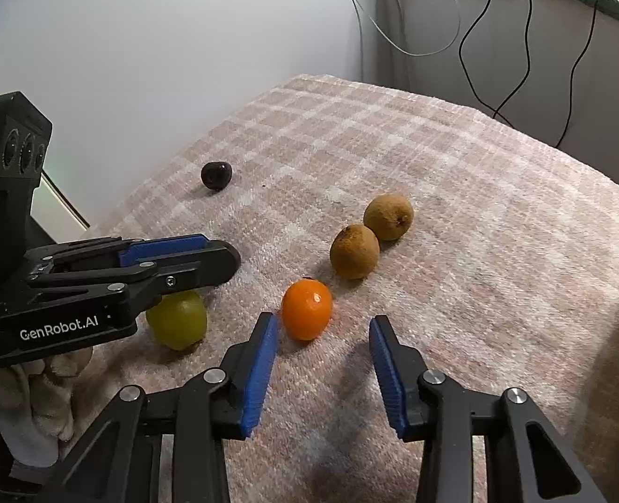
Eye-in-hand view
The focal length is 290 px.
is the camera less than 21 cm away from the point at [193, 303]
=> yes
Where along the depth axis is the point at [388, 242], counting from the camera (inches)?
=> 6.2 in
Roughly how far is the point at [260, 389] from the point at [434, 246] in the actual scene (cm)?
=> 11.7 cm
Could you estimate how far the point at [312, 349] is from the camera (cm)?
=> 13.0 cm
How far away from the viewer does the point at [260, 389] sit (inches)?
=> 3.3 in
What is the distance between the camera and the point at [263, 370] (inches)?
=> 3.6 in
